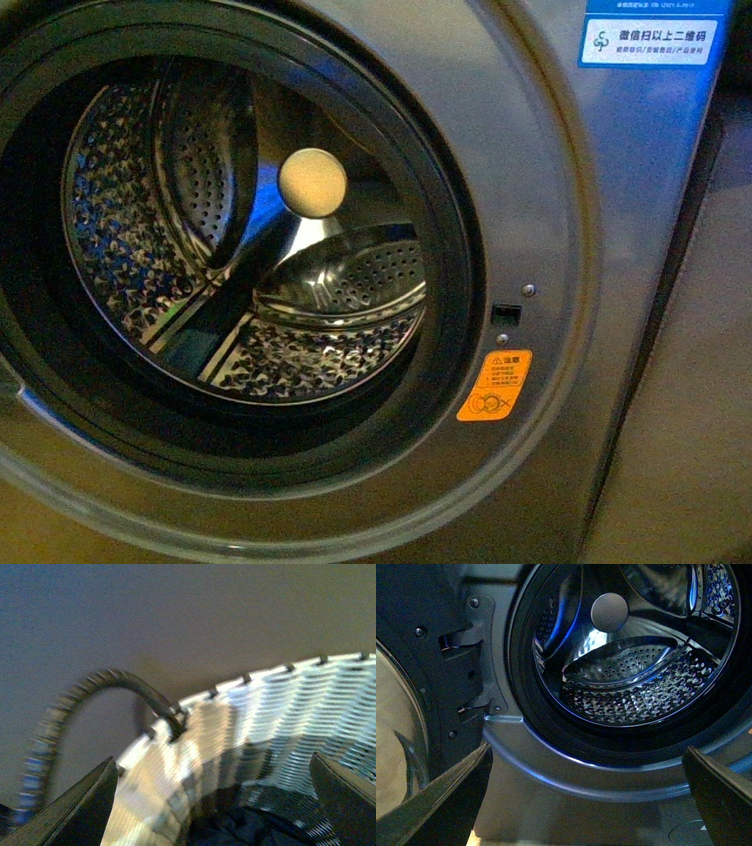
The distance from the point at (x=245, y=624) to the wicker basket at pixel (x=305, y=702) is 110 millimetres.
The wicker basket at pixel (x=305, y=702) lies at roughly 253 millimetres from the camera.
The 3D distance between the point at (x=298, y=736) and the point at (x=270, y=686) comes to 104 millimetres.
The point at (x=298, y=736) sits 290 millimetres from the camera.
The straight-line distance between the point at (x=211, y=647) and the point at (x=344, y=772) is 163 millimetres.
